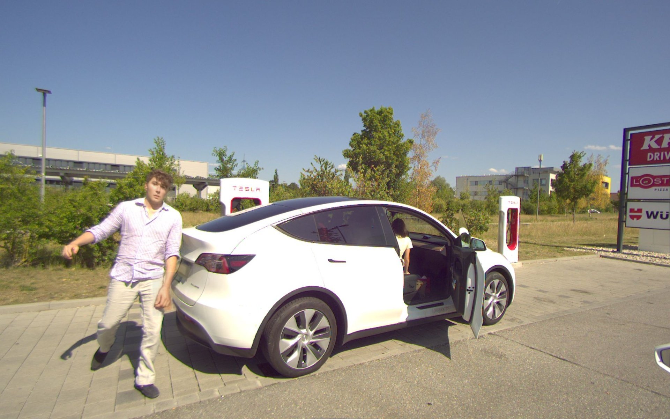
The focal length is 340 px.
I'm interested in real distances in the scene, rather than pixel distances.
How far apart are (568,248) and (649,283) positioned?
5.02m

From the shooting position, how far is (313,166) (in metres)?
33.7

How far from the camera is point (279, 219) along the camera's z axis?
3.31m

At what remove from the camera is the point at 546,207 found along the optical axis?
202 ft

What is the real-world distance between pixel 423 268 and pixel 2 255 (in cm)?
812

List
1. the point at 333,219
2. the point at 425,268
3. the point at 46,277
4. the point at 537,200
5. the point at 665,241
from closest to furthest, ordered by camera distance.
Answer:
the point at 333,219 → the point at 425,268 → the point at 46,277 → the point at 665,241 → the point at 537,200

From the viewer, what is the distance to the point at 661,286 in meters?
7.18

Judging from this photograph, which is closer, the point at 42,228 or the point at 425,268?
the point at 425,268

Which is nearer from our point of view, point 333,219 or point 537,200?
point 333,219

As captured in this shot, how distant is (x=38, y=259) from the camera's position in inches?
252

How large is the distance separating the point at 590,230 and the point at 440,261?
829 inches

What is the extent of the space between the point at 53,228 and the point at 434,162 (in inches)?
1071

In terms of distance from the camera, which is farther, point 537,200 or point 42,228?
point 537,200

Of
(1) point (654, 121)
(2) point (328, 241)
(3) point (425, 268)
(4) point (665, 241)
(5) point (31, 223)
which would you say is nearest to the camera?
(2) point (328, 241)

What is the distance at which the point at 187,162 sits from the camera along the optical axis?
6448 centimetres

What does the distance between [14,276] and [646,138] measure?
56.6 feet

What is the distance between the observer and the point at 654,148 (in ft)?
38.0

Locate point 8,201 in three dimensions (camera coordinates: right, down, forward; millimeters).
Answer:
(-5425, -157, 5669)

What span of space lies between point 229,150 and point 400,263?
500 centimetres

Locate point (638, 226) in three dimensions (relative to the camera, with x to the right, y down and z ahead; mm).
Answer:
(11586, 548, 13218)

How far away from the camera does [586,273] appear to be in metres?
8.32

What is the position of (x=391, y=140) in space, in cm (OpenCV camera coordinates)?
(224, -283, 1419)

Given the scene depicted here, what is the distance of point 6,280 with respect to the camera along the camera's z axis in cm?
518
